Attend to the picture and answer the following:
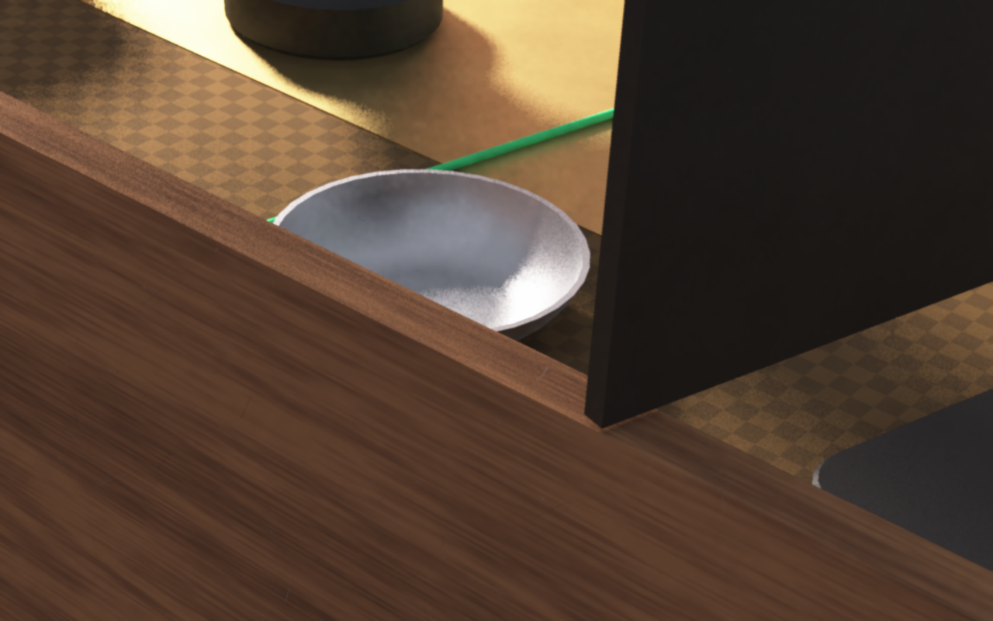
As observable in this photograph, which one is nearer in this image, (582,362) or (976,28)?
(976,28)

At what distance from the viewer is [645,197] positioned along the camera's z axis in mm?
516

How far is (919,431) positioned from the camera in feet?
2.621

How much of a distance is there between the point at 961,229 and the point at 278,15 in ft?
1.760

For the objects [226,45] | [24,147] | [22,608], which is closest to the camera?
[24,147]

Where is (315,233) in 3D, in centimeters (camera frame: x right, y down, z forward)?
(-7.9, -3.4, 88.2)

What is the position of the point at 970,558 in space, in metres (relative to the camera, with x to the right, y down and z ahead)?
(0.172, 0.090, 0.733)

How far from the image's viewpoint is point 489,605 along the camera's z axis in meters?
0.614

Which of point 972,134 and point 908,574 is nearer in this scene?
point 908,574

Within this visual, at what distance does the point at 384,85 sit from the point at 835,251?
51.0 cm

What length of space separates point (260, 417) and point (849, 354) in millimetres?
310

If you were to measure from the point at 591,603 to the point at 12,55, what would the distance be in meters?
0.592

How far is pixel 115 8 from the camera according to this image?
111.1 cm

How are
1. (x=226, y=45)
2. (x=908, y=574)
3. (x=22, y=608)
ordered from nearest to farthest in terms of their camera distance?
(x=908, y=574) < (x=22, y=608) < (x=226, y=45)

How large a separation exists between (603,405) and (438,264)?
35.7 centimetres

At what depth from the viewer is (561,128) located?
1.011 metres

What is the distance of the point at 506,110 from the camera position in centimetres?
103.4

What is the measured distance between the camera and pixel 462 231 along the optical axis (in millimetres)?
904

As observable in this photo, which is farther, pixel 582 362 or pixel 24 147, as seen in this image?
pixel 582 362

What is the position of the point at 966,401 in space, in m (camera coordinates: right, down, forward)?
(0.191, 0.037, 0.818)

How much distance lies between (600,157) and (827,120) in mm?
454

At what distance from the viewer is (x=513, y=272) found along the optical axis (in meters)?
0.886

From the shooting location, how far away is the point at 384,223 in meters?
0.902
